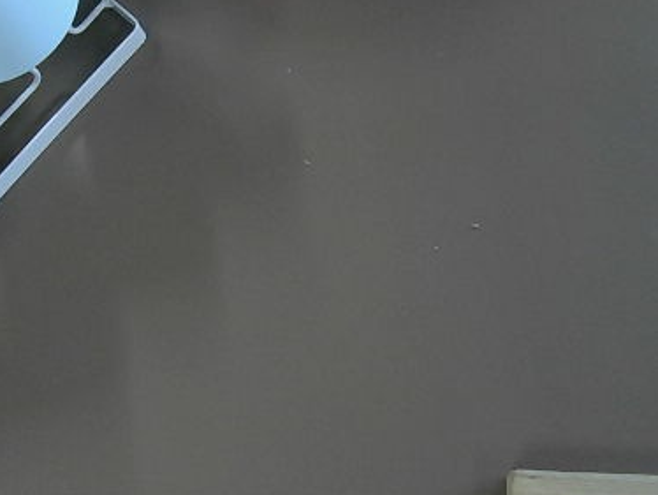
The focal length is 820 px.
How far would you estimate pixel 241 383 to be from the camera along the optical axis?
0.403 metres

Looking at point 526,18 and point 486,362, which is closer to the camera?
point 486,362

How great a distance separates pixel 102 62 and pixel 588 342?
28.9 centimetres

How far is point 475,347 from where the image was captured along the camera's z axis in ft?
1.307

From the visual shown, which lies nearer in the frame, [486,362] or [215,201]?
[486,362]

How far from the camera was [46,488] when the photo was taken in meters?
0.400

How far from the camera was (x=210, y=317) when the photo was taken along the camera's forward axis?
0.411 meters

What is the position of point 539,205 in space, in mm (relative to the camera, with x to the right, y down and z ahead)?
(103, -21, 410)

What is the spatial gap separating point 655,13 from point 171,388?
310 mm

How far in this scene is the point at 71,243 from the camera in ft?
1.394

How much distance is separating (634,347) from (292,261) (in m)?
0.167

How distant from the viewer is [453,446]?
390 millimetres

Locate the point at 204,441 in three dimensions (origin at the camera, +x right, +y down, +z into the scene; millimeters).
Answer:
(-61, 95, 399)

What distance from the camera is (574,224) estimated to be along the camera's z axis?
407 mm

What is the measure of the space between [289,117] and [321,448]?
169mm

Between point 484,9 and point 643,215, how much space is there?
0.133m

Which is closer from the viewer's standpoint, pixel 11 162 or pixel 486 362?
pixel 486 362

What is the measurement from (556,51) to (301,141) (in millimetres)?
138

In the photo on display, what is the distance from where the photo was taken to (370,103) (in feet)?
1.404

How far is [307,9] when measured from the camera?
0.442m

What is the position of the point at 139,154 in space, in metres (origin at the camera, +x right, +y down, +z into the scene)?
(-0.101, -0.050, 0.432)
